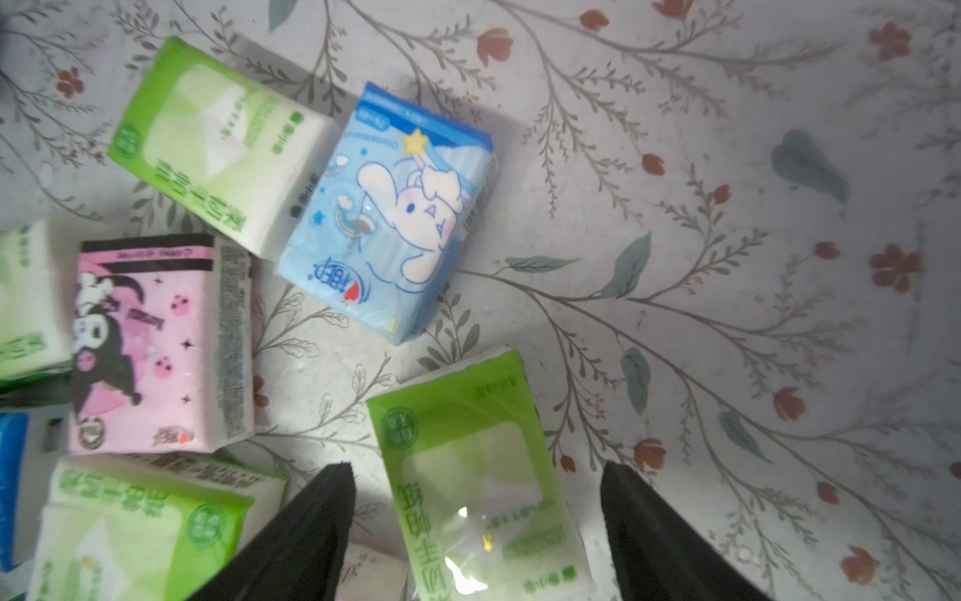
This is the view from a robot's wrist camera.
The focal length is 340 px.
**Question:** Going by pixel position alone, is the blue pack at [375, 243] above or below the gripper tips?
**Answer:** Above.

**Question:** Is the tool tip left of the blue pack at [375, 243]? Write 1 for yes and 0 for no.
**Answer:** 0

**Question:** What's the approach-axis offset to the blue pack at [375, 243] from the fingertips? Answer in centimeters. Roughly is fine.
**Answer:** 5 centimeters.

